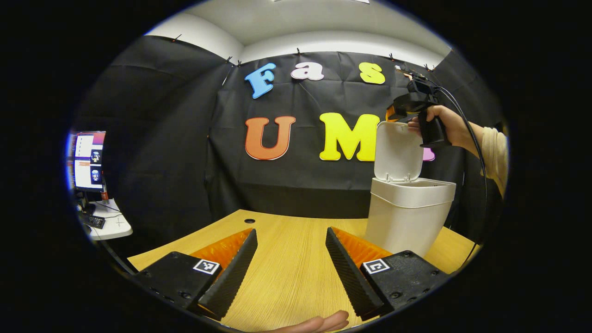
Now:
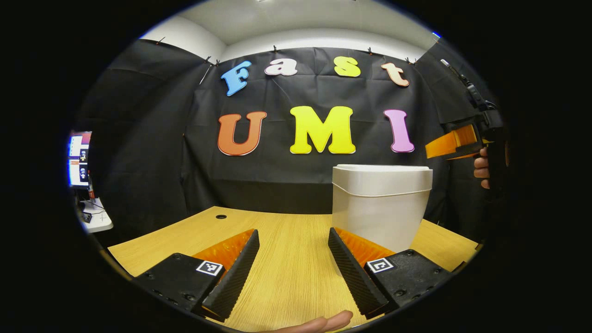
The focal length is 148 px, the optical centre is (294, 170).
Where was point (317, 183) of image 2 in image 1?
[346, 190]
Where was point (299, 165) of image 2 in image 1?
[328, 171]
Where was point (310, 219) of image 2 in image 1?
[337, 223]
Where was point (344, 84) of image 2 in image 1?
[370, 91]
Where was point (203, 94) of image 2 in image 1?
[227, 96]
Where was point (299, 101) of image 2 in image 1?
[328, 107]
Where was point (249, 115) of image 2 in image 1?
[277, 120]
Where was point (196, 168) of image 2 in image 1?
[221, 170]
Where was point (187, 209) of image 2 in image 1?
[211, 213]
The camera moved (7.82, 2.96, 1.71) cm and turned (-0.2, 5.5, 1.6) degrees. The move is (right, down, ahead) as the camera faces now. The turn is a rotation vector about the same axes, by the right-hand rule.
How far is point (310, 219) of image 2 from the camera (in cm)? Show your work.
Match in image 1: (337, 223)
Lens distortion: too large to triangulate
Depth by eye ≈ 61.9 cm
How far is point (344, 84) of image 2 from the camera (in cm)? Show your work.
Match in image 1: (370, 91)
Lens distortion: too large to triangulate
Depth by eye ≈ 72.1 cm
